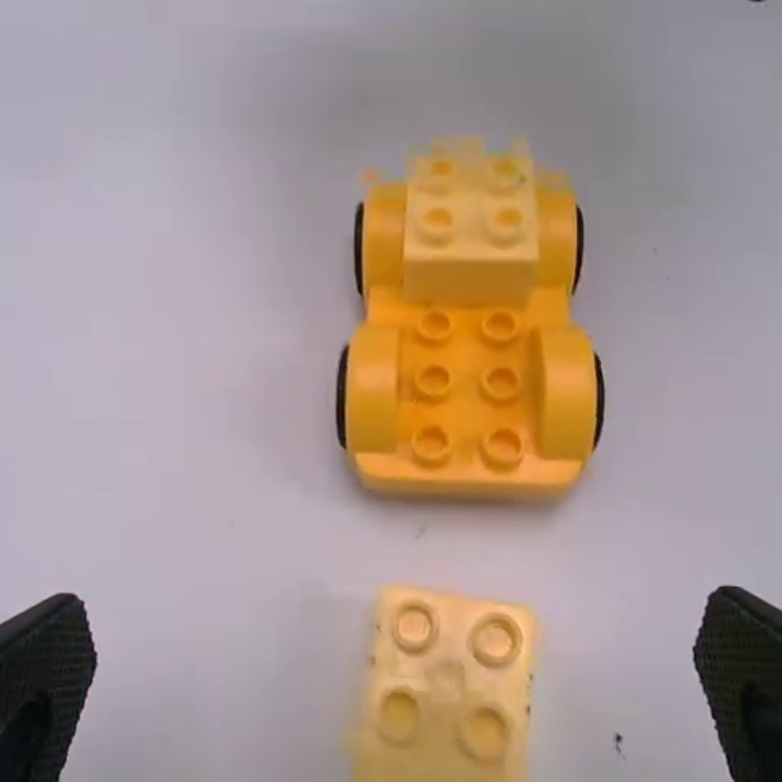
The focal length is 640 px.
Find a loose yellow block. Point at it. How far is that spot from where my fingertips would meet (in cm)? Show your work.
Where the fingertips would meet: at (396, 628), depth: about 9.5 cm
Loose yellow block: at (445, 686), depth: about 12.0 cm
Forward = object depth - fingertip depth = 12.0 - 9.5 = 2.5 cm
Right of the fingertips: about 0.9 cm
Down from the fingertips: about 2.0 cm
Straight-line distance = sqrt(forward^2 + right^2 + down^2) = sqrt(2.5^2 + 0.9^2 + 2.0^2) = 3.3 cm
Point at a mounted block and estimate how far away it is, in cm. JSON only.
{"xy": [470, 251], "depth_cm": 14.8}
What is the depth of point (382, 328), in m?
0.151
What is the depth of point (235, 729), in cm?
13.6
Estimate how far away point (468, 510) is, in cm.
15.8
